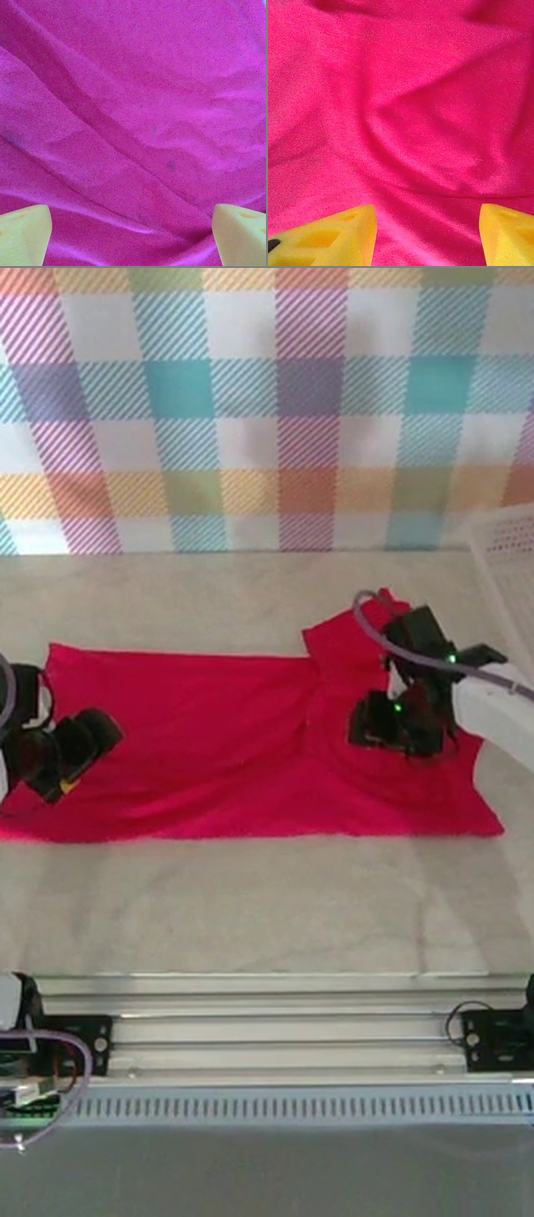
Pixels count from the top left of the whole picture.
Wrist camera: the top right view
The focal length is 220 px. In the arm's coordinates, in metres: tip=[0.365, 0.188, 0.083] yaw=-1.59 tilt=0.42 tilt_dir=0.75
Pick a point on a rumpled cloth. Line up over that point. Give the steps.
Rumpled cloth: pixel (432, 111)
Spot straight below the gripper: (453, 169)
Error right in the image ≈ -0.014 m
Error up in the image ≈ 0.041 m
Image right, in the arm's axes = (cos(yaw), sin(yaw)) = (cos(-1.59), sin(-1.59)) = (-0.019, -1.000)
Image up, in the arm's axes = (-sin(yaw), cos(yaw)) = (1.000, -0.019)
Move = error right × image right + error up × image up = -0.014 × (-0.019, -1.000) + 0.041 × (1.000, -0.019) = (0.041, 0.013) m
Target = tip + move = (0.365, 0.188) + (0.041, 0.013) = (0.406, 0.201) m
Distance to move = √(0.041² + 0.013²) = 0.043 m
Lined up already (within 0.02 m)? 0.043 ≥ 0.02, so no
